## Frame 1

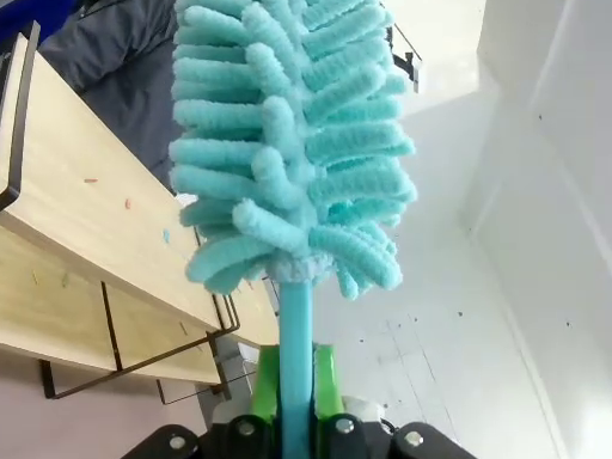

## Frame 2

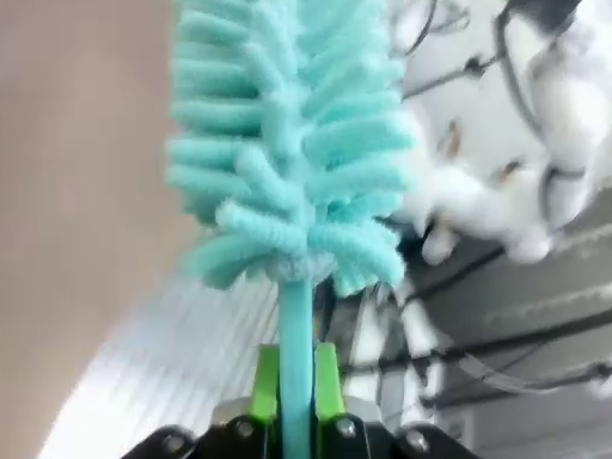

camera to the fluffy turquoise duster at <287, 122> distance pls 0.3 feet
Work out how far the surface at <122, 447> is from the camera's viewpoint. 1.6 feet
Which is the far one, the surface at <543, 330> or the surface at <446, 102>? the surface at <446, 102>
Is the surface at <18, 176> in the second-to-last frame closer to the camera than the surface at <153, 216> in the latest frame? yes
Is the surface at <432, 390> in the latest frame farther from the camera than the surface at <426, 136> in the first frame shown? no
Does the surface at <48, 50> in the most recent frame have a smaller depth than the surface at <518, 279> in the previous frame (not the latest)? yes
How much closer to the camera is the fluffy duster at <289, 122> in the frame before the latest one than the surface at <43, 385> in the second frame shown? 0.7 feet
